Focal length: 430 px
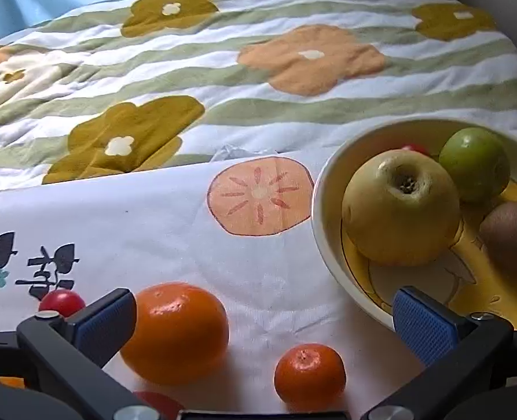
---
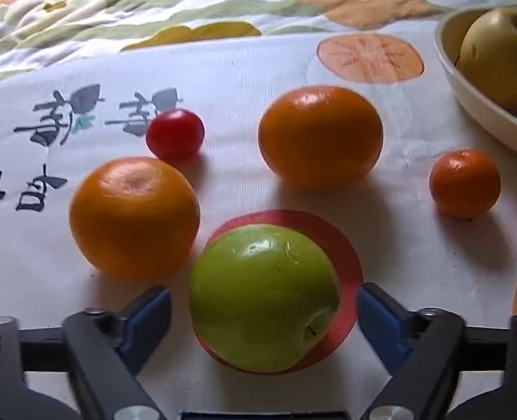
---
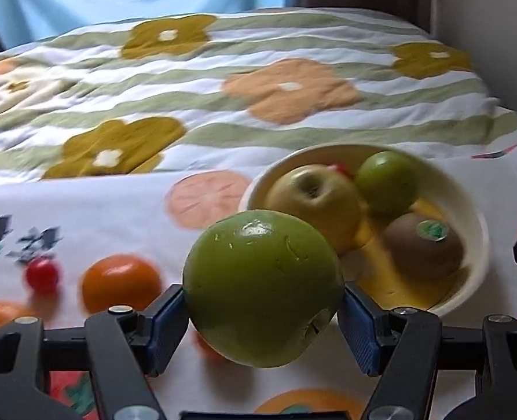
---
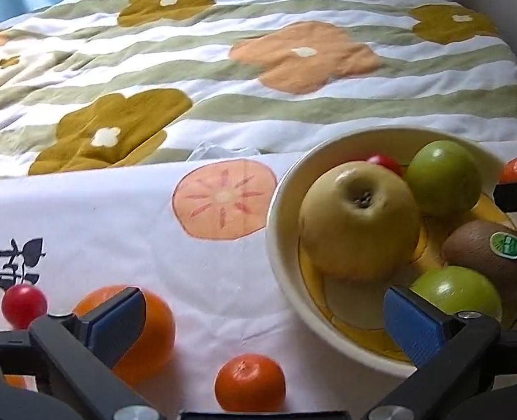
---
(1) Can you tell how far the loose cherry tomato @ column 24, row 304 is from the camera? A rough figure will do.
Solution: 244 mm
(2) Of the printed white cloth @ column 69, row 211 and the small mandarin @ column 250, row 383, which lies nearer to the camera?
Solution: the small mandarin
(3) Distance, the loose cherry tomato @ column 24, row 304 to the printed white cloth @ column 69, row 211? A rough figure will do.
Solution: 100 mm
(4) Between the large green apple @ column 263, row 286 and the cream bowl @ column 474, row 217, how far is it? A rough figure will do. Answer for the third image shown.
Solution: 269 mm
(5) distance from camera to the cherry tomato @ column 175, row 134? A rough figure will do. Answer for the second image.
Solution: 231 mm
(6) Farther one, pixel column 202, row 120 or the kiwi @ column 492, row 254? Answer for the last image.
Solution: pixel column 202, row 120
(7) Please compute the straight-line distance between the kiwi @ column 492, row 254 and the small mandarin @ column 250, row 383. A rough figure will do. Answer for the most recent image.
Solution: 152 mm
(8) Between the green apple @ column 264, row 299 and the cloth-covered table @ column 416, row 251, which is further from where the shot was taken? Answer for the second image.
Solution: the cloth-covered table
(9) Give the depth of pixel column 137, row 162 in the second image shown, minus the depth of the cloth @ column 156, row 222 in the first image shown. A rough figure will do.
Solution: -130 mm
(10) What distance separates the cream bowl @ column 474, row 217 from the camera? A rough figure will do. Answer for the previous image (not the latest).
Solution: 323 mm
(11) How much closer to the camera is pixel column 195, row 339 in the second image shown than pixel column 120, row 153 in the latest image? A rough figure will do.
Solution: 483 mm
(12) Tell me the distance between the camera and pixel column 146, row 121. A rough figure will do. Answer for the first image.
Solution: 713 mm
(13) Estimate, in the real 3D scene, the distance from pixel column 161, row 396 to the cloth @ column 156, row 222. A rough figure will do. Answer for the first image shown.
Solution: 134 mm
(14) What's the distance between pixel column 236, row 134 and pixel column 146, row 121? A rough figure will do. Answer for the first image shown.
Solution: 170 mm
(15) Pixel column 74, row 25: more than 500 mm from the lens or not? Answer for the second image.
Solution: yes
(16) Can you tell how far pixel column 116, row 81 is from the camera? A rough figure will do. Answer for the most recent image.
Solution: 795 mm
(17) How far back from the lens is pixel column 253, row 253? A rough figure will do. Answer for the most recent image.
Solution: 287 mm
